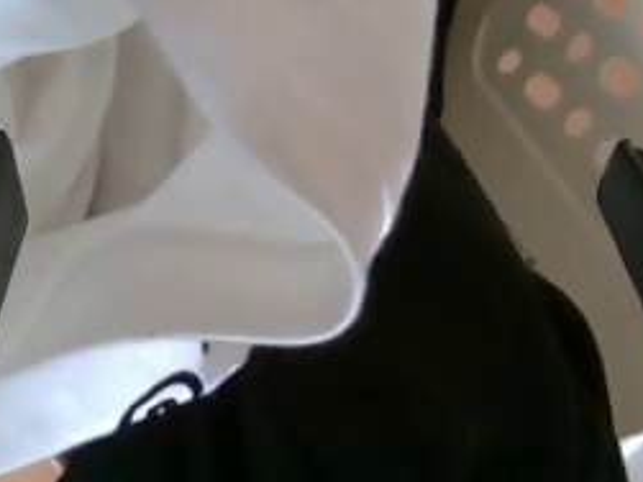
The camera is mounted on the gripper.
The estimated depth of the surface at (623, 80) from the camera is 46 cm.
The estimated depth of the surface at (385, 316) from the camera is 31 cm.
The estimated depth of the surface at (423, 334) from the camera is 30 cm.
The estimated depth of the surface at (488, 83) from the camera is 52 cm.
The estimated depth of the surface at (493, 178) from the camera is 50 cm.
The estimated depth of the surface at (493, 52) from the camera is 53 cm.
